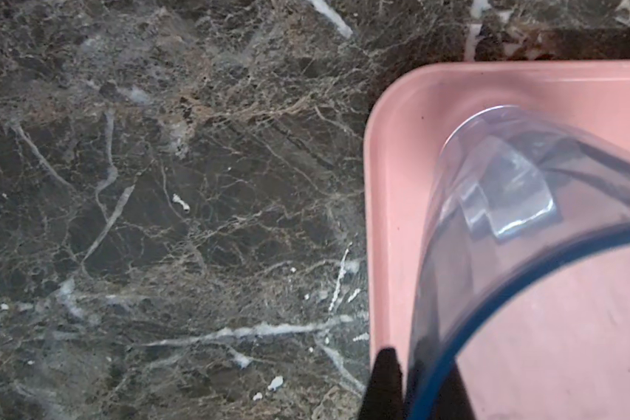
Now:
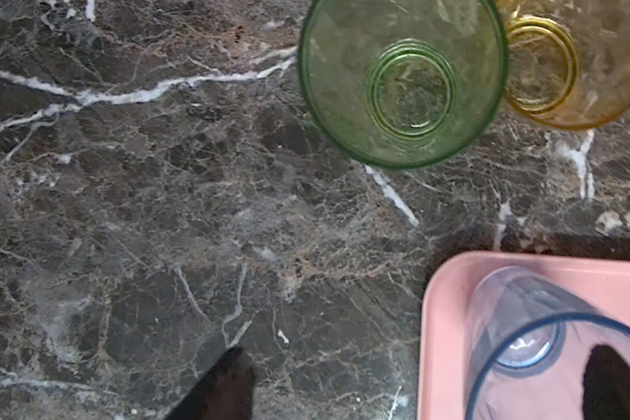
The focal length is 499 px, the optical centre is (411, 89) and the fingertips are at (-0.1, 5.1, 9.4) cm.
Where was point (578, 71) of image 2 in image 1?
out of view
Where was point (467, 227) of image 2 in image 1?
[425, 33]
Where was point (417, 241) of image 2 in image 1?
[353, 58]
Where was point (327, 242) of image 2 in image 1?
[222, 72]
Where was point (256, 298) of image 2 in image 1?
[135, 156]
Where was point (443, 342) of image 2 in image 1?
[396, 196]
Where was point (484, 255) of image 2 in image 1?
[450, 68]
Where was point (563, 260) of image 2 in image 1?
[567, 66]
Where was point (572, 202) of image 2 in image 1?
out of view
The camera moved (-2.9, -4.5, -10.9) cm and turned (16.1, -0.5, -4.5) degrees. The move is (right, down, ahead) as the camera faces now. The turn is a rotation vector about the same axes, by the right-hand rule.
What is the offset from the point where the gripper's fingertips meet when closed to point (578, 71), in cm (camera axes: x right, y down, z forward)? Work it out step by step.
In image 1: out of view, so can't triangulate
Estimated depth ≈ 32.5 cm
Right of the camera = (x - centre x) · depth / focal length = (578 - 411) · 32.5 / 499 = 10.9 cm
Down from the camera = (y - centre y) · depth / focal length = (71 - 89) · 32.5 / 499 = -1.2 cm
From the fingertips = (right, down, depth) - fingertips = (10.9, -1.2, 32.5) - (-0.1, 5.1, 9.4) = (11.0, -6.3, 23.1) cm
If I closed now, would that point be between the fingertips? no
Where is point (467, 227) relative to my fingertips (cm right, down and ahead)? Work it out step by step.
In image 1: (425, 33)
Lens distortion: small, but non-square pixels can throw off triangulation
Estimated depth ≈ 32.4 cm
Right of the camera ≈ 3.6 cm
Down from the camera ≈ 8.4 cm
From the fingertips = (right, down, depth) - fingertips = (3.6, 8.4, 32.4) - (-0.1, 5.1, 9.4) = (3.7, 3.3, 23.0) cm
If I closed now, would that point be between the fingertips? no
